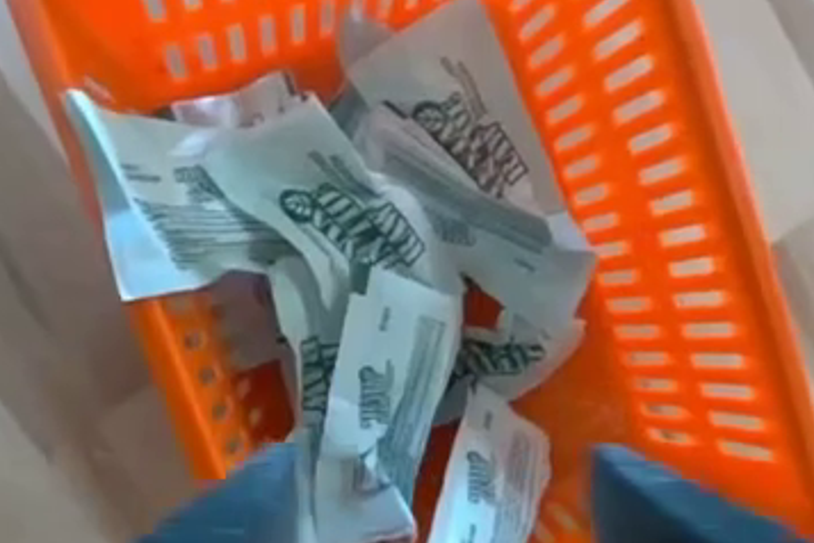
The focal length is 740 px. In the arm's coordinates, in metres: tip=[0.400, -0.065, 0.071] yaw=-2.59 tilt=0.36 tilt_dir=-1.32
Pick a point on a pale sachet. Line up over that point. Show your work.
Pale sachet: pixel (495, 480)
Spot straight below the gripper: (402, 428)
Offset right in the image ≈ 0.021 m
Offset up in the image ≈ -0.012 m
Image right, in the arm's axes = (cos(yaw), sin(yaw)) = (cos(-2.59), sin(-2.59)) = (-0.852, -0.524)
Image up, in the arm's axes = (-sin(yaw), cos(yaw)) = (0.524, -0.852)
Move = offset right * image right + offset up * image up = 0.021 * (-0.852, -0.524) + (-0.012) * (0.524, -0.852) = (-0.024, -0.001) m
Goal = tip + move = (0.400, -0.065) + (-0.024, -0.001) = (0.376, -0.066) m
Distance to move = sqrt((-0.024)^2 + (-0.001)^2) = 0.024 m
Lined up already (within 0.02 m)? 0.024 >= 0.02, so no
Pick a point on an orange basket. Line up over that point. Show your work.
Orange basket: pixel (160, 14)
Spot straight below the gripper: (402, 428)
Offset right in the image ≈ -0.049 m
Offset up in the image ≈ 0.081 m
Image right, in the arm's axes = (cos(yaw), sin(yaw)) = (cos(-2.59), sin(-2.59)) = (-0.852, -0.524)
Image up, in the arm's axes = (-sin(yaw), cos(yaw)) = (0.524, -0.852)
Move = offset right * image right + offset up * image up = -0.049 * (-0.852, -0.524) + 0.081 * (0.524, -0.852) = (0.084, -0.043) m
Goal = tip + move = (0.400, -0.065) + (0.084, -0.043) = (0.484, -0.108) m
Distance to move = sqrt(0.084^2 + (-0.043)^2) = 0.094 m
Lined up already (within 0.02 m)? 0.094 >= 0.02, so no
